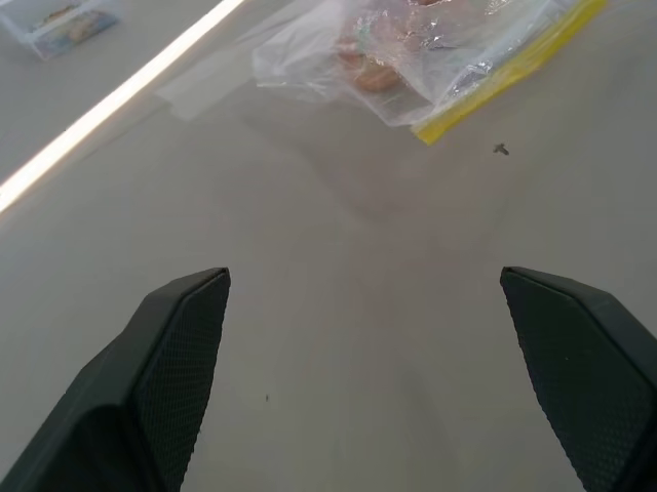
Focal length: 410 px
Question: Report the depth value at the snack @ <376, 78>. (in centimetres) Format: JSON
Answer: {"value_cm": 25.1}

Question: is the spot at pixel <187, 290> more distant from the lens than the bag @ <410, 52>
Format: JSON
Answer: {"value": false}

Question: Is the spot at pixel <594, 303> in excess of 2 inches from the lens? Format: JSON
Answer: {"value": true}

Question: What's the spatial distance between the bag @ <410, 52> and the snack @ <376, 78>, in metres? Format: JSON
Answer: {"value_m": 0.032}

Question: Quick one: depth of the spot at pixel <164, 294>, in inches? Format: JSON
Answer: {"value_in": 3.0}

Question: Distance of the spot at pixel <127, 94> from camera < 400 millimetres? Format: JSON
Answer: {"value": true}

